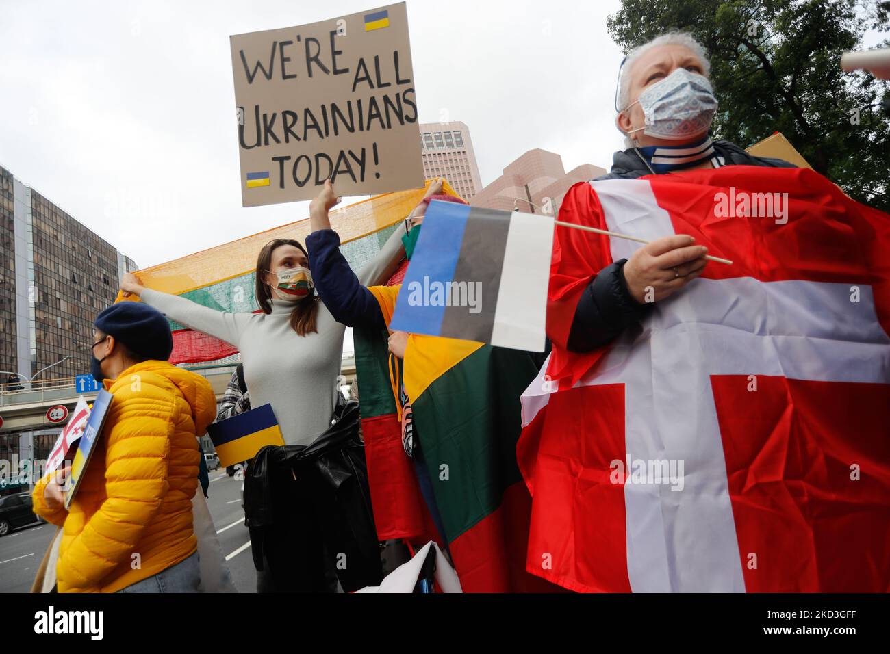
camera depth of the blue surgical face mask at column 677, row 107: 40.6 inches
